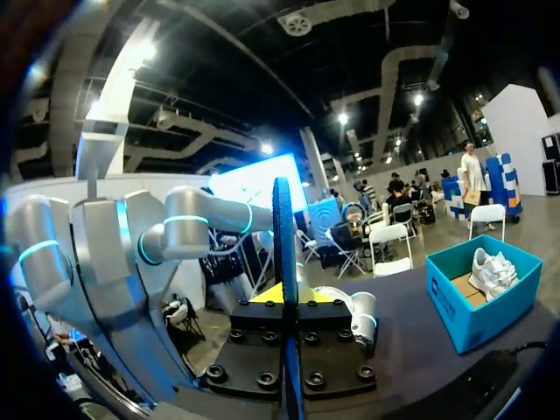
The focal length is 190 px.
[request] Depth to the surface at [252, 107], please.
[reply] 4.16 m
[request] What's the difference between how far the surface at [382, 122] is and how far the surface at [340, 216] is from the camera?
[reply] 2.32 m
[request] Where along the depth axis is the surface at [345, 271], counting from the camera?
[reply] 2.97 m
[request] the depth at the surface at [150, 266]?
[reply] 0.49 m
